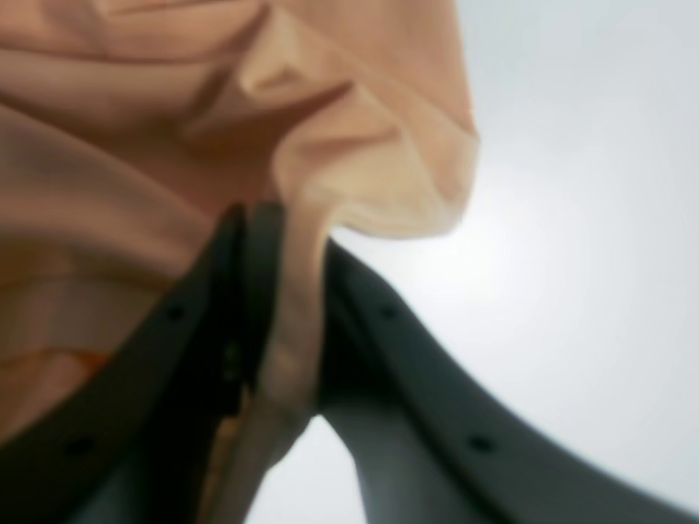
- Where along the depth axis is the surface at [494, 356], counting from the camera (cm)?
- It's roughly 22.3 centimeters from the lens.
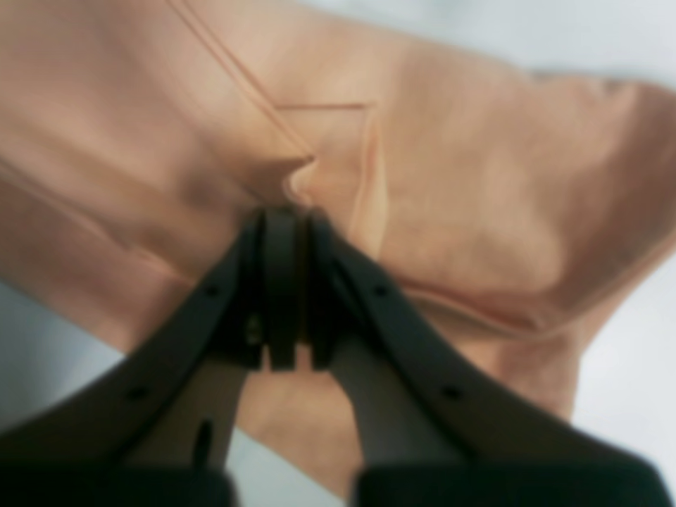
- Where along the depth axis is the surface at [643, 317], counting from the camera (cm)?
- It's roughly 16.5 centimeters from the lens.
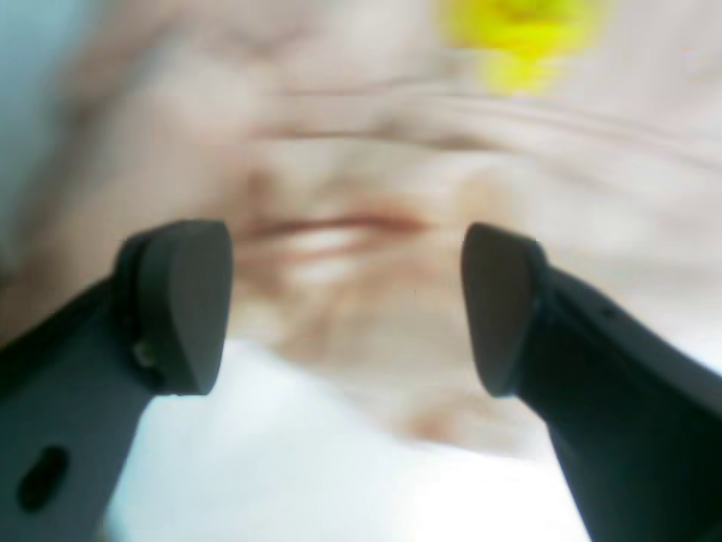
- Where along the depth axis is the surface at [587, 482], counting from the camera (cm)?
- It's roughly 7.1 centimeters from the lens.
